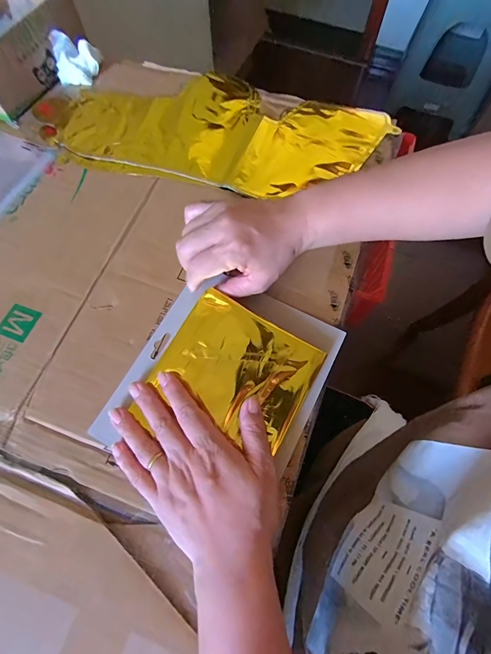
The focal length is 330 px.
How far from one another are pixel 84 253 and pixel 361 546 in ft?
1.31

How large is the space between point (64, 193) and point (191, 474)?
0.35 m

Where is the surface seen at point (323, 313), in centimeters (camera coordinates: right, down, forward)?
(7.8, -1.3, 33.3)

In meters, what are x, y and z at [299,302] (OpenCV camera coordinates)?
(0.055, -0.024, 0.335)

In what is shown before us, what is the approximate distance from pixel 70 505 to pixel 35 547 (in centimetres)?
3.5

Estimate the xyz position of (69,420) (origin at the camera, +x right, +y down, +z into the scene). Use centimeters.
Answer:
(-15.5, 8.3, 29.2)

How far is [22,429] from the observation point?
290 mm

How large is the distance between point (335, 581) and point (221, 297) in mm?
277

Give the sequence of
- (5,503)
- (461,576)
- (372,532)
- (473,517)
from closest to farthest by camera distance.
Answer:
1. (461,576)
2. (473,517)
3. (5,503)
4. (372,532)

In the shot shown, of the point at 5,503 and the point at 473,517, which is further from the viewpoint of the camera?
the point at 5,503

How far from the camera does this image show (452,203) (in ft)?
0.87

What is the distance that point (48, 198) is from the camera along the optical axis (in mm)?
388

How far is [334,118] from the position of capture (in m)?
0.43

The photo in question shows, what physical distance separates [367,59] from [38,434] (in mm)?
2165

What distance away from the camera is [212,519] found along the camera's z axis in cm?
23.3

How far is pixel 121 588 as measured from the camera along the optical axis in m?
0.25

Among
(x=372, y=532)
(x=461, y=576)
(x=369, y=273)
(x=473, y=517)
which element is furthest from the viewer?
(x=369, y=273)

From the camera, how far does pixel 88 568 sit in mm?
252

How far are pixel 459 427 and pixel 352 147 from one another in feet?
1.12

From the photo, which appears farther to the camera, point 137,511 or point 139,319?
point 139,319

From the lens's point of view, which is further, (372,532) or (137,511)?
(372,532)

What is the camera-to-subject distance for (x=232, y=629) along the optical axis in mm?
202

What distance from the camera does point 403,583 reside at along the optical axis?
0.841ft
